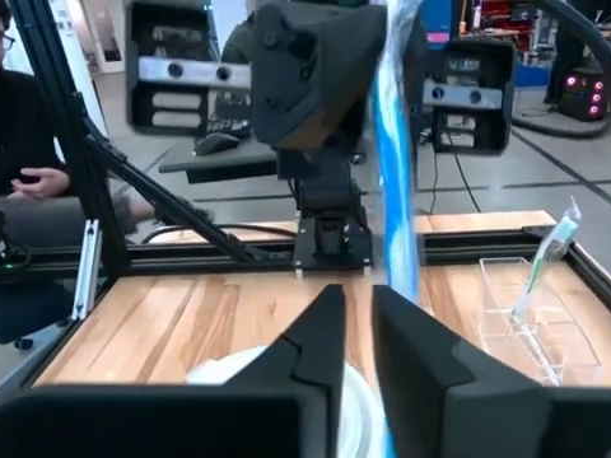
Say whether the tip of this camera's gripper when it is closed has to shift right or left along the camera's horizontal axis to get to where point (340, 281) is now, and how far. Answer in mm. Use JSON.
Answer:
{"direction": "right", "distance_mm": 40}

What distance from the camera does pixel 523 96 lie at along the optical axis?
5.074m

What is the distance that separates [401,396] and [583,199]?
3.231 m

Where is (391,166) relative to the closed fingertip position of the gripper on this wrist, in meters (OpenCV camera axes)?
(0.012, -0.038, 0.016)

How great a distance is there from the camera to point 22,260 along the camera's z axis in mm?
734

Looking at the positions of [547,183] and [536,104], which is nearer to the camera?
[547,183]

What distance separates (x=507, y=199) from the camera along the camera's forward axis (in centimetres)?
280.7

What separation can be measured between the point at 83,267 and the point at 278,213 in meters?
2.207

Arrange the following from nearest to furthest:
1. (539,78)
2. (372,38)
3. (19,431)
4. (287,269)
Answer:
(19,431) → (372,38) → (287,269) → (539,78)

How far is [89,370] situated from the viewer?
1.680 feet

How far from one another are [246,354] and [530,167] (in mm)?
3613

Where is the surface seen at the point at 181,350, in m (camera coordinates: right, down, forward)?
(-0.158, 0.155, 0.530)

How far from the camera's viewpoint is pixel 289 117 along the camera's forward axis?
168 mm

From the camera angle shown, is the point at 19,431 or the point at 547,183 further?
the point at 547,183

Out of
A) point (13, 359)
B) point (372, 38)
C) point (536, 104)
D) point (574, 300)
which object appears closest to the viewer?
point (372, 38)

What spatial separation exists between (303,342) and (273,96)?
4.94 inches

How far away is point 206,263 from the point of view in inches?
26.91

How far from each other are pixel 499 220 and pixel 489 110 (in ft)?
1.996

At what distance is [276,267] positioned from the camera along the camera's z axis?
67.0 cm

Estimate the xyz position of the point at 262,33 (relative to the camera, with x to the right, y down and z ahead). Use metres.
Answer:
(-0.017, -0.079, 0.168)

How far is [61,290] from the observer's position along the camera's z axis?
30.34 inches

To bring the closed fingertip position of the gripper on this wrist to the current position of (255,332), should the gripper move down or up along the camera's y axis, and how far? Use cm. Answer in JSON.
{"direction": "down", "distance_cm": 11.8}

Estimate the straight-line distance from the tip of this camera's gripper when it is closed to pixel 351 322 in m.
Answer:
0.455

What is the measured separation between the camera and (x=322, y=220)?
650 millimetres

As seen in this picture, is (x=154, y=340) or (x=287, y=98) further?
(x=154, y=340)

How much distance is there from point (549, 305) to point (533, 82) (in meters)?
5.746

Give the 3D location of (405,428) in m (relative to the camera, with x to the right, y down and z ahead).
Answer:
(0.019, 0.037, 0.076)
